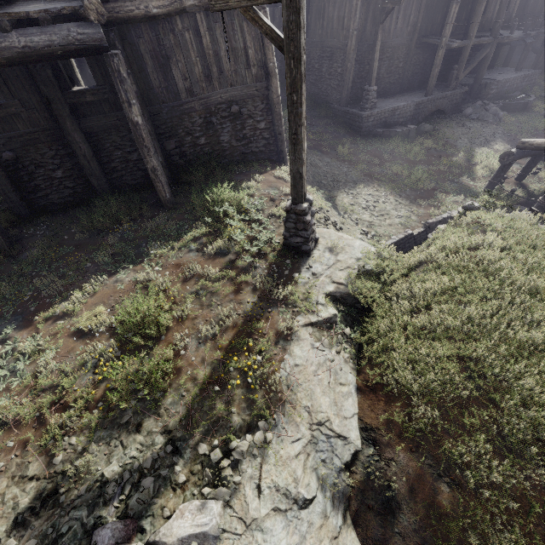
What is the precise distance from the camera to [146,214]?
8570 millimetres

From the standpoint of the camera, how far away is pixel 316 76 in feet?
61.5

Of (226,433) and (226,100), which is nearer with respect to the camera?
(226,433)

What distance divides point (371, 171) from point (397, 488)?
14.0 meters

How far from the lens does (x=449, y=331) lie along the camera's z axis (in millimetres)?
4621

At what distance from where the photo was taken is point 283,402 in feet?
14.3

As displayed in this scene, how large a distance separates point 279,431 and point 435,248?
205 inches

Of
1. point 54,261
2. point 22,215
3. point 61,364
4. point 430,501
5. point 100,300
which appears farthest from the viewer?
point 22,215

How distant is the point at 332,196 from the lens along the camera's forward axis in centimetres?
1266

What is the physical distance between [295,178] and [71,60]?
1180 centimetres

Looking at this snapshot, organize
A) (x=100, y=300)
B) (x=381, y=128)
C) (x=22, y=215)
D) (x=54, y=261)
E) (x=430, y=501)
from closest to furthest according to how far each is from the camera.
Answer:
(x=430, y=501), (x=100, y=300), (x=54, y=261), (x=22, y=215), (x=381, y=128)

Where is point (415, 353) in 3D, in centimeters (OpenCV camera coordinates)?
(237, 134, 449)

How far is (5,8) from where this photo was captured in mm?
6129

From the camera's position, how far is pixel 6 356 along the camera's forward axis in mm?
5133

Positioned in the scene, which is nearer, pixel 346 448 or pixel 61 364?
pixel 346 448

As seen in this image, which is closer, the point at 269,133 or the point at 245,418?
the point at 245,418

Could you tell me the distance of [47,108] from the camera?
8062 mm

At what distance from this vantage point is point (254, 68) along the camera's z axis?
376 inches

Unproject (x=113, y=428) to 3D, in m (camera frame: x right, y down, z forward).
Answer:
(-2.40, 2.36, 4.11)

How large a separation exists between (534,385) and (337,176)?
12.1 metres

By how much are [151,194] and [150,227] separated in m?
2.33

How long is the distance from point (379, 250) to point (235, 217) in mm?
4133

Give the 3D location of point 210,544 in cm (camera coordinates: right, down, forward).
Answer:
(-72, 318, 319)
